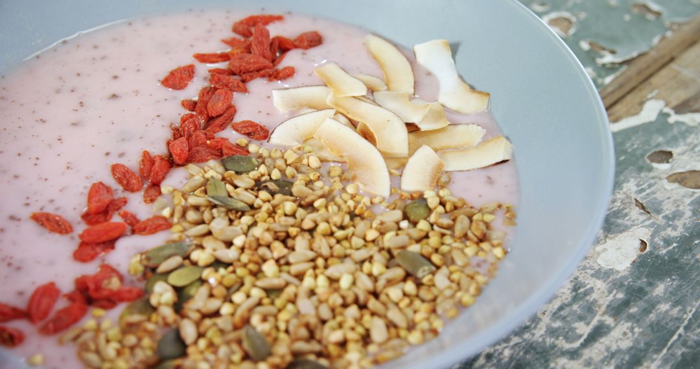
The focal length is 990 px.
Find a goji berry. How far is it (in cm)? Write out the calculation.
Location: (63, 318)
Edges: (40, 333), (87, 305)
Span in pixels = √((87 - 40)² + (333 - 305)²) = 55 px
Actual span ≈ 1.3 cm
Depth = focal length · actual span / span in pixels = 990 · 1.3 / 55 = 23.4 cm
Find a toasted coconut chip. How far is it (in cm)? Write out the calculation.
Location: (376, 123)
Edges: (331, 94), (408, 147)
Span in pixels = √((408 - 331)² + (147 - 94)²) = 93 px
Actual span ≈ 2.8 cm
Depth = focal length · actual span / span in pixels = 990 · 2.8 / 93 = 29.8 cm
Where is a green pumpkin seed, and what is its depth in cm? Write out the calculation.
Location: (164, 254)
Edges: (141, 261), (190, 245)
Span in pixels = √((190 - 141)² + (261 - 245)²) = 52 px
Actual span ≈ 1.3 cm
Depth = focal length · actual span / span in pixels = 990 · 1.3 / 52 = 24.8 cm
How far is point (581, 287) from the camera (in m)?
0.284
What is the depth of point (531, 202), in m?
0.278
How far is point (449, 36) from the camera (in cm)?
32.3
